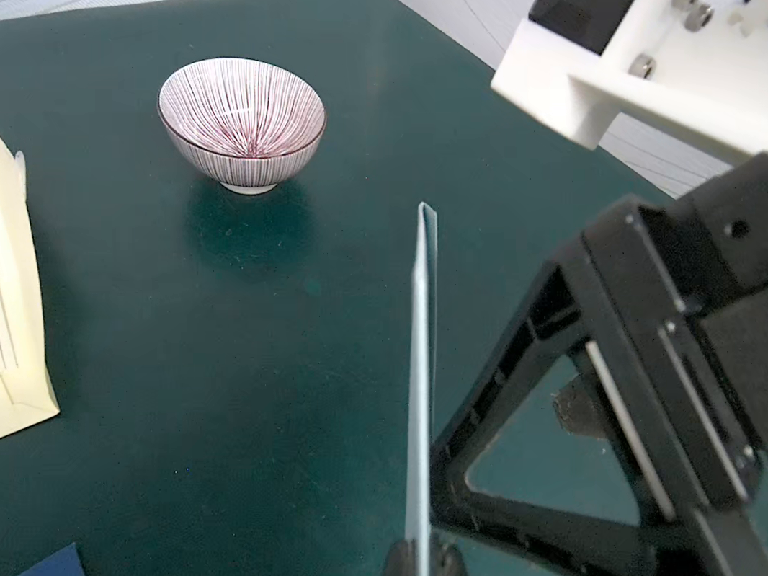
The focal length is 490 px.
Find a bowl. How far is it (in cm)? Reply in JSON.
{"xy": [240, 110], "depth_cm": 38.3}
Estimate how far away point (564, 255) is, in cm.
8.9
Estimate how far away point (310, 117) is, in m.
0.371
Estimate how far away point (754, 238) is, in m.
0.081
